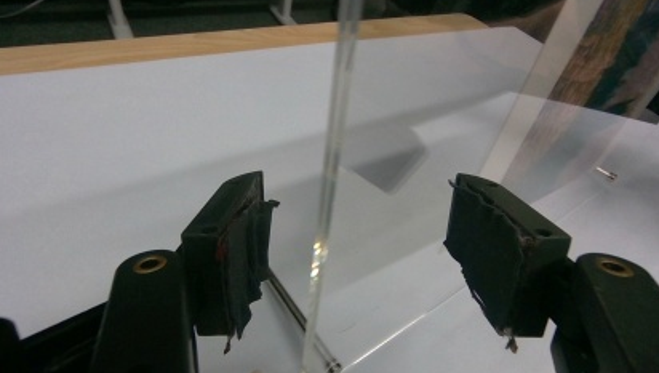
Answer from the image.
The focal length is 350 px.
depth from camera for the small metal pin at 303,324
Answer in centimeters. 18.2 cm
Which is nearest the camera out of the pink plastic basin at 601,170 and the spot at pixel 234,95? Pink plastic basin not found
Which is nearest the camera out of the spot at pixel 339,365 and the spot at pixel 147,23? The spot at pixel 339,365
